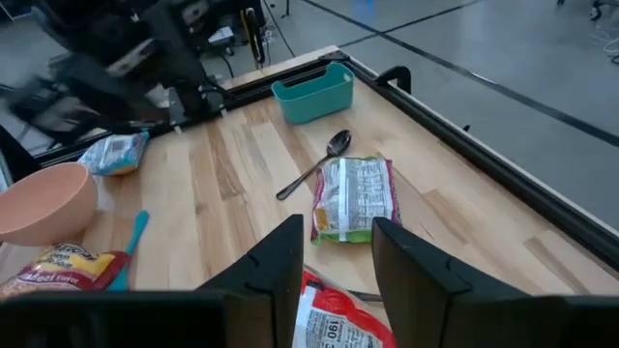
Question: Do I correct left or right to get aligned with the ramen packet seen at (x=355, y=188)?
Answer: Right.

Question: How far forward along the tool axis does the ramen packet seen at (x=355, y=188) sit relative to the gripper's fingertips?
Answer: 0.268m.

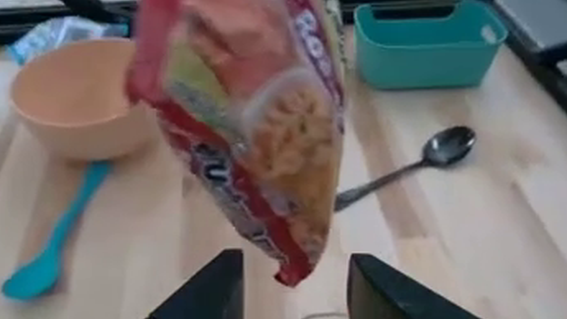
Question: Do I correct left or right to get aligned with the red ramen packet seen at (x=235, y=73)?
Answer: Left.

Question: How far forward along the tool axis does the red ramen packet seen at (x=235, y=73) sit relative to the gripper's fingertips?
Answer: 0.038m.

